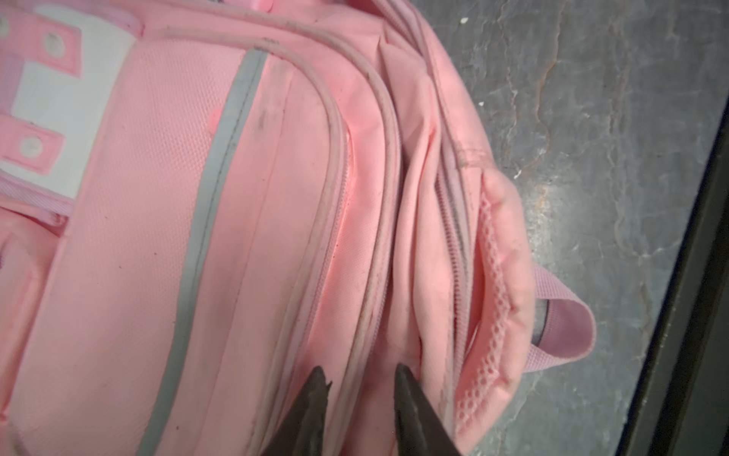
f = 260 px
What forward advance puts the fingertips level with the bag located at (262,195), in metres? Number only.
0.053

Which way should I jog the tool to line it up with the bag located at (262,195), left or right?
left

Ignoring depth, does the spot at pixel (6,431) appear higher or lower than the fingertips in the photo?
lower

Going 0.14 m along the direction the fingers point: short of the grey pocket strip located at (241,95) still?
no

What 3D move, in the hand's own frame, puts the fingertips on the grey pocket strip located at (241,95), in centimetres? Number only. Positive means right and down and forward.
[-5.7, -8.7, 7.8]

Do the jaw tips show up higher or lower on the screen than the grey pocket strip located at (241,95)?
lower

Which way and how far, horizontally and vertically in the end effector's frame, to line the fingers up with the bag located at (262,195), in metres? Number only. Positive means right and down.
[-0.045, -0.048]

